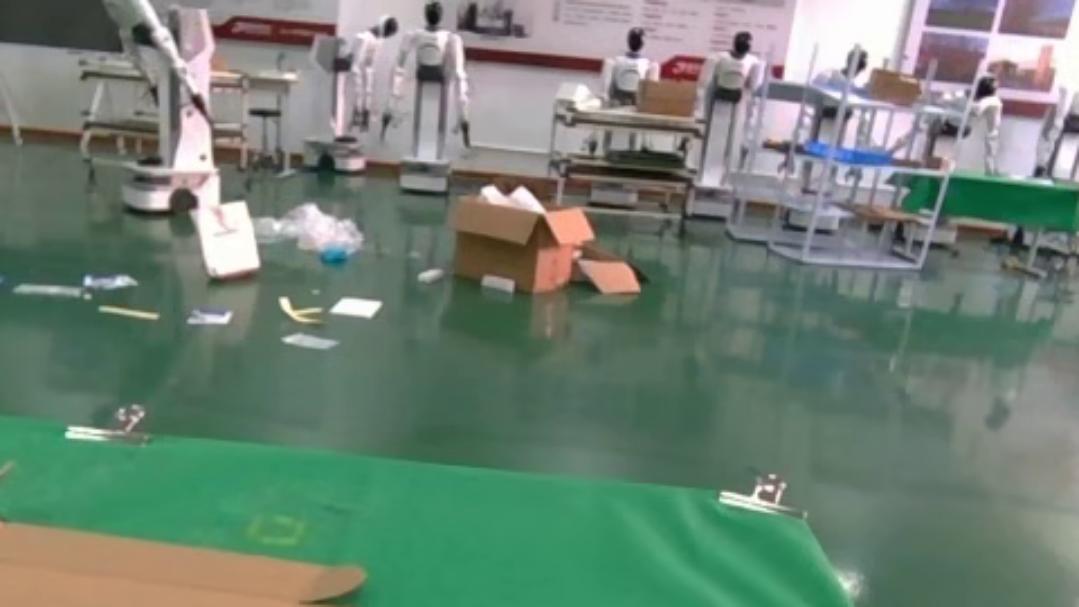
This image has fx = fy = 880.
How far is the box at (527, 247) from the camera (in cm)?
436.3
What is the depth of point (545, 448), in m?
2.732
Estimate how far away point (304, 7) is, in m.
6.025
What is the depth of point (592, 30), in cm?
590.3
